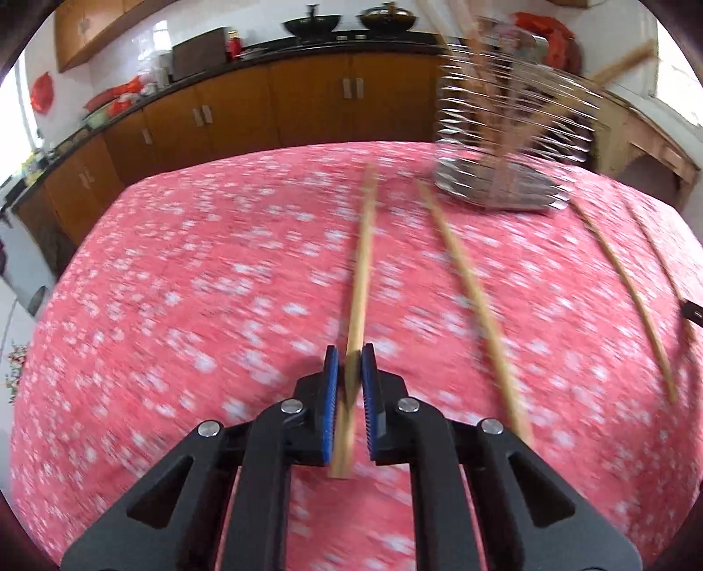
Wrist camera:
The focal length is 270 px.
Seen from the camera, the spot at column 129, row 255 lies at a depth of 0.186 meters.
Between the spot at column 397, row 159 and the spot at column 512, row 167, the greater distance from the camera belongs to the spot at column 397, row 159.
Of the spot at column 193, row 282 and the spot at column 353, row 91, the one in front from the camera's view is the spot at column 193, row 282.
Relative to the camera, the spot at column 249, row 171 sits at a depth of 0.256 meters.
